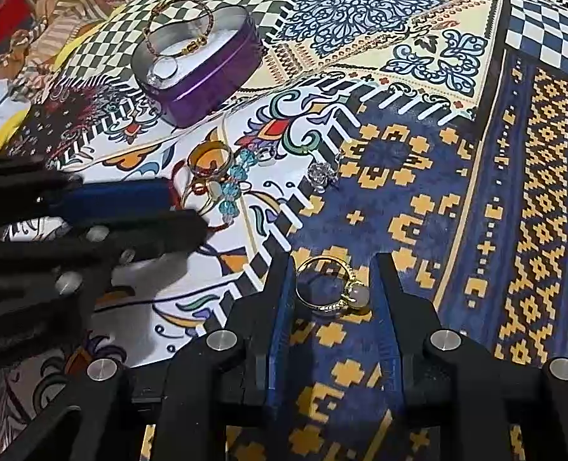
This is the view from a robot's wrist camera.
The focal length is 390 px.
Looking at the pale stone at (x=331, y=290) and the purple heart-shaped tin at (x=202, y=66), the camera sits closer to the pale stone.
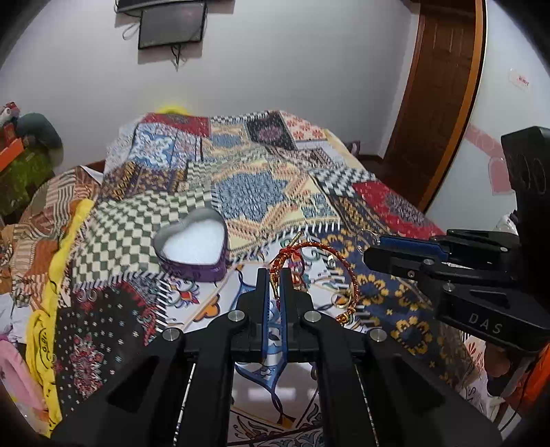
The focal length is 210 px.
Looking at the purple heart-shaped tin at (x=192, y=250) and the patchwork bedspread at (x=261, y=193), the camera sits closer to the purple heart-shaped tin.
